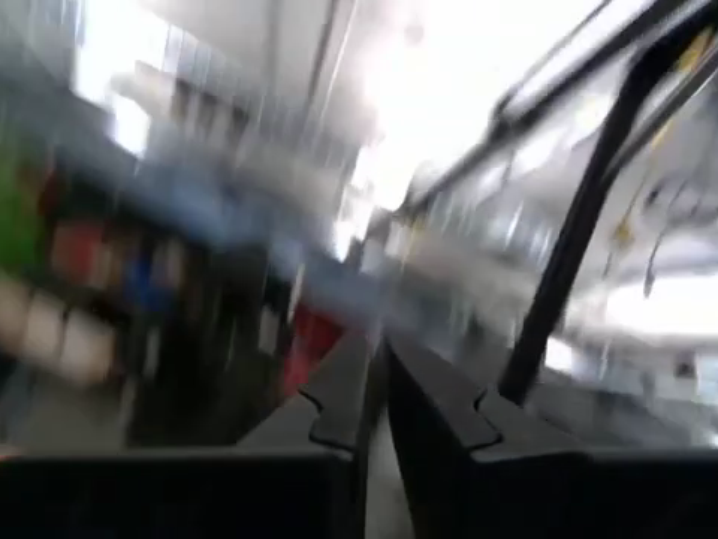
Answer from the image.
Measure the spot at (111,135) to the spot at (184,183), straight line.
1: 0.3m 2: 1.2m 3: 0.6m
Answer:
3: 0.6m
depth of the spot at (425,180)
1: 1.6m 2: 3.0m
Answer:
2: 3.0m
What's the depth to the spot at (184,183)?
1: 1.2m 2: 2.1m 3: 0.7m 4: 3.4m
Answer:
4: 3.4m
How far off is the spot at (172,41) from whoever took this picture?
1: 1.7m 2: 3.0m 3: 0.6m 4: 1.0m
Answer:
2: 3.0m
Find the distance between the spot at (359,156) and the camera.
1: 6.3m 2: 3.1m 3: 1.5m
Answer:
2: 3.1m
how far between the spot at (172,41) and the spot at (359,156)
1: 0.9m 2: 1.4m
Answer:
2: 1.4m
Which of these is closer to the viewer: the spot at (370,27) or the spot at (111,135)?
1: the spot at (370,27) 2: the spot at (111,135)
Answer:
1: the spot at (370,27)
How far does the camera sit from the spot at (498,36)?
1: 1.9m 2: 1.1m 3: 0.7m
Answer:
1: 1.9m
